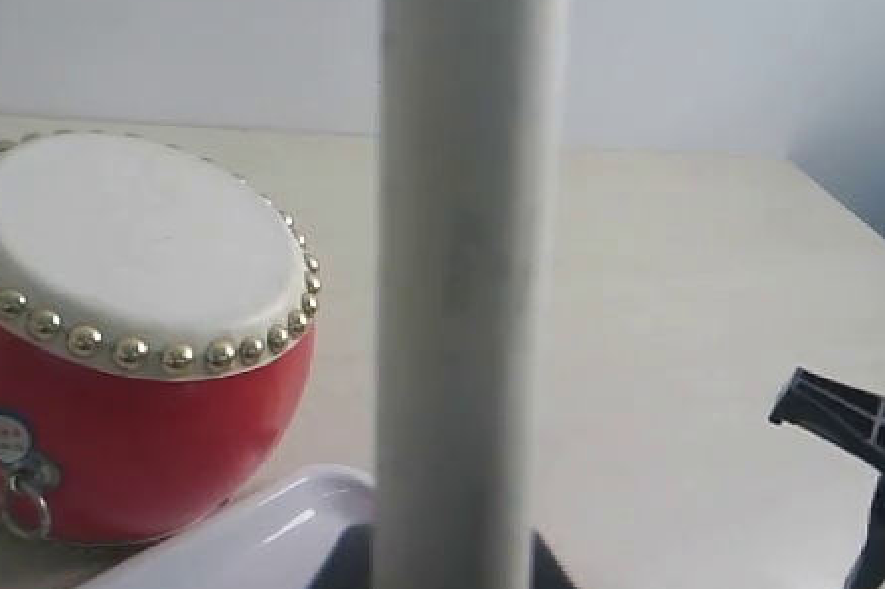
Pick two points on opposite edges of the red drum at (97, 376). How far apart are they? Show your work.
Physical size ≈ 15.4 cm
Edges: (74, 540), (131, 137)
Size in pixels = √((131 - 74)² + (540 - 137)²) = 407 px
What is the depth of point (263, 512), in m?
0.41
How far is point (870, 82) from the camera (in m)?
1.03
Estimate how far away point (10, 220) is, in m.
0.32
